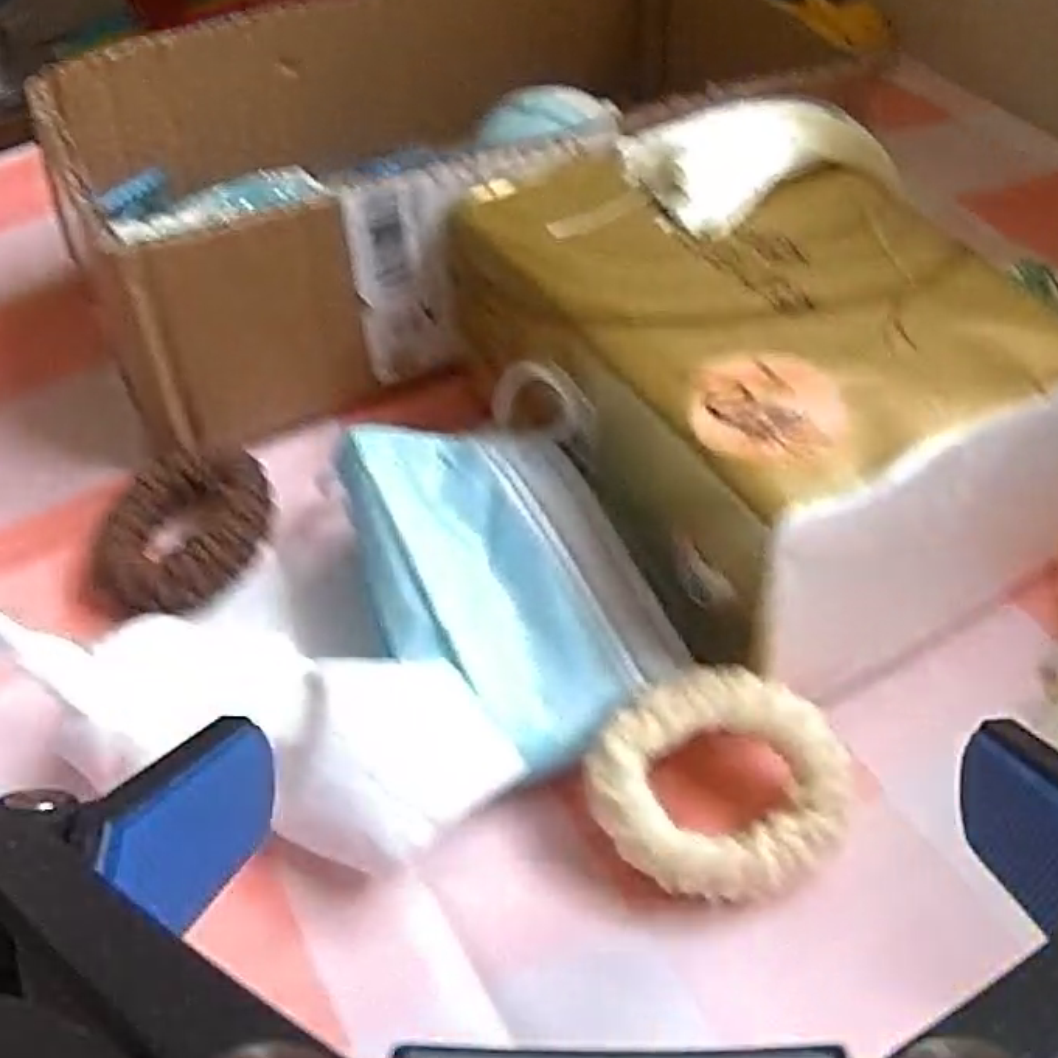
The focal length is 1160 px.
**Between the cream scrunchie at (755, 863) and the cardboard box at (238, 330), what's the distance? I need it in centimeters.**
16.9

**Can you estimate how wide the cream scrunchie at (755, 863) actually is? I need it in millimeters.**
44

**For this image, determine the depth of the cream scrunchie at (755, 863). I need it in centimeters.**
19.2

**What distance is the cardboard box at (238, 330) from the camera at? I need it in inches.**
10.5

